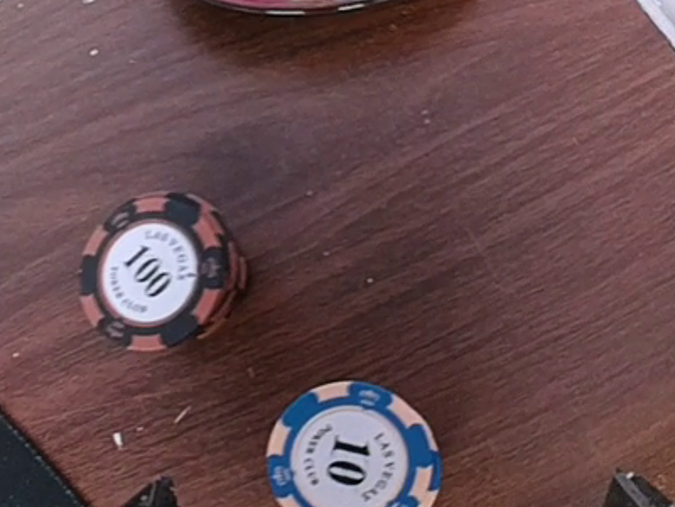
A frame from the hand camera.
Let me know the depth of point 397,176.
around 0.187 m
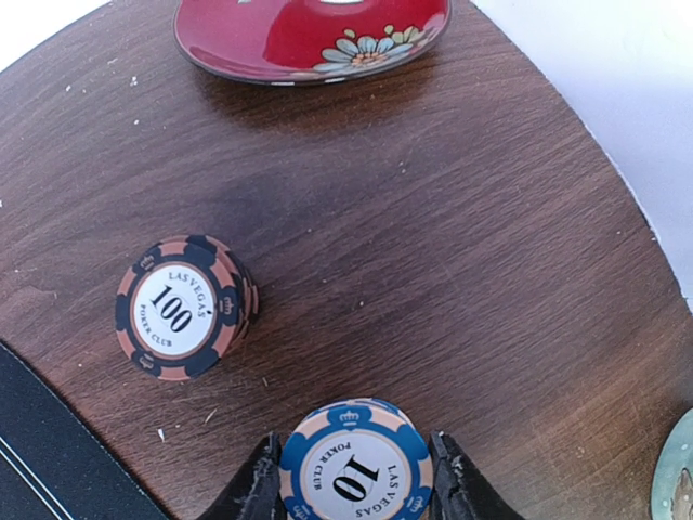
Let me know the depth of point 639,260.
around 0.143 m
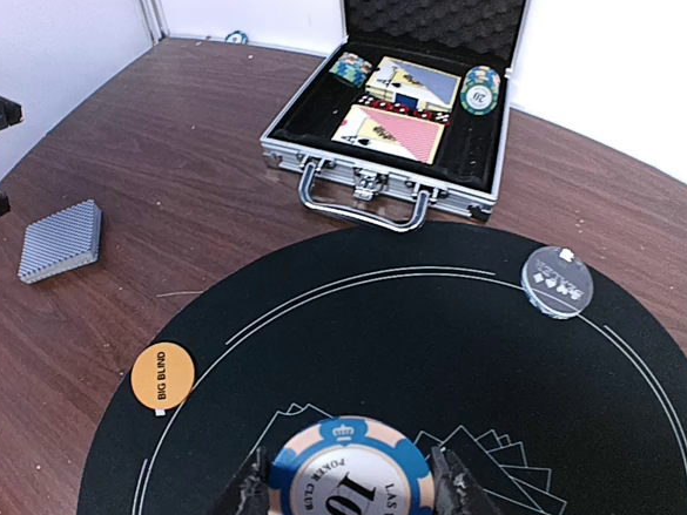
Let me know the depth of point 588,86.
around 0.362 m
